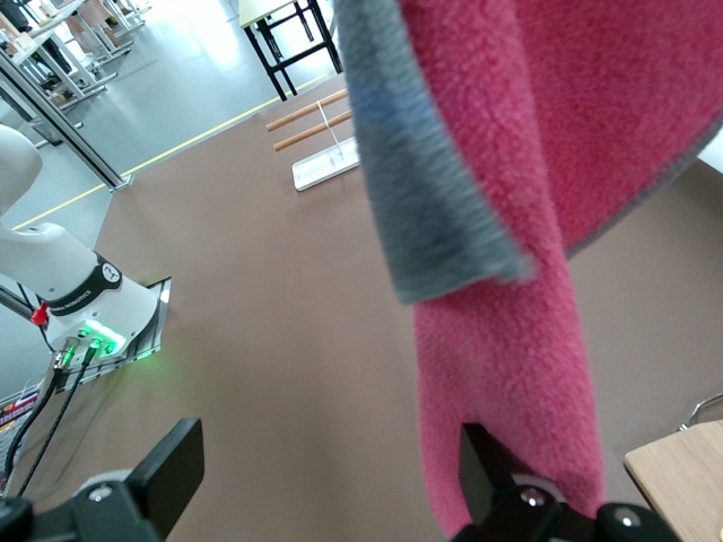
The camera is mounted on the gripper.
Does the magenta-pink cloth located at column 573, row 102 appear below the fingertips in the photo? no
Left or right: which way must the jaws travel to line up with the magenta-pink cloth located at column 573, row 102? right
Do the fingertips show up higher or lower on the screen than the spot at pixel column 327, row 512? higher
